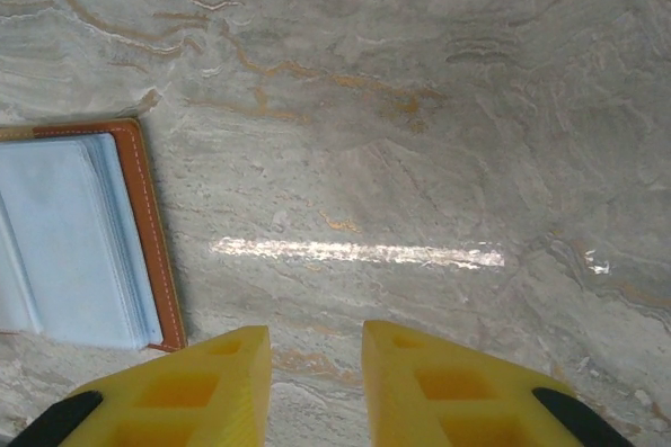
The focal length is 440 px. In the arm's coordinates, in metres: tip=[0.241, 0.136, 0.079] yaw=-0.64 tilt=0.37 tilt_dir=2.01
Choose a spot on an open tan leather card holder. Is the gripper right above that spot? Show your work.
Open tan leather card holder: pixel (62, 234)
Spot straight below the gripper: (377, 228)
Gap right in the image ≈ -0.131 m
Gap up in the image ≈ -0.013 m
Image right, in the arm's axes = (cos(yaw), sin(yaw)) = (cos(-0.64), sin(-0.64)) = (0.802, -0.597)
Image up, in the arm's axes = (-sin(yaw), cos(yaw)) = (0.597, 0.802)
Move = gap right × image right + gap up × image up = -0.131 × (0.802, -0.597) + (-0.013) × (0.597, 0.802) = (-0.113, 0.068) m
New position = tip + move = (0.241, 0.136) + (-0.113, 0.068) = (0.128, 0.204) m
Length of the move = √((-0.113)² + 0.068²) = 0.132 m
Lined up (within 0.02 m)? 0.132 ≥ 0.02, so no
